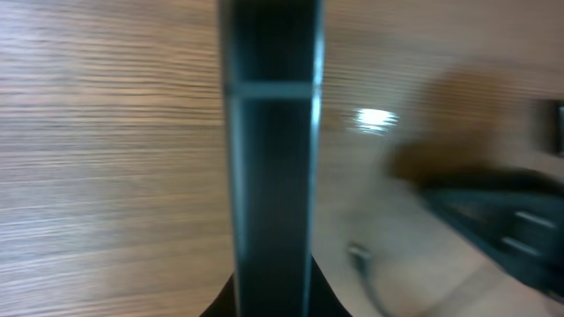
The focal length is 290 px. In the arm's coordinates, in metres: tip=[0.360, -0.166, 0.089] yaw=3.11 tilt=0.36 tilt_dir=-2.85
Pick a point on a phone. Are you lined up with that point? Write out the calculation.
Phone: at (270, 151)
Where the gripper would land: (230, 165)
Error right in the picture ≈ -0.013 m (measured parallel to the ground, though from here the point appears right of the landing spot)
Error up in the picture ≈ 0.050 m
Picture right, in the arm's axes = (cos(yaw), sin(yaw)) = (cos(3.11), sin(3.11)) = (-1.000, 0.032)
Picture up, in the arm's axes = (-sin(yaw), cos(yaw)) = (-0.032, -1.000)
Move = error right × picture right + error up × picture up = -0.013 × (-1.000, 0.032) + 0.050 × (-0.032, -1.000) = (0.011, -0.050) m
Target = tip + move = (0.360, -0.166) + (0.011, -0.050) = (0.371, -0.216) m
Distance to move = √(0.011² + (-0.050)²) = 0.051 m
Lined up (within 0.02 m)? 0.051 ≥ 0.02, so no
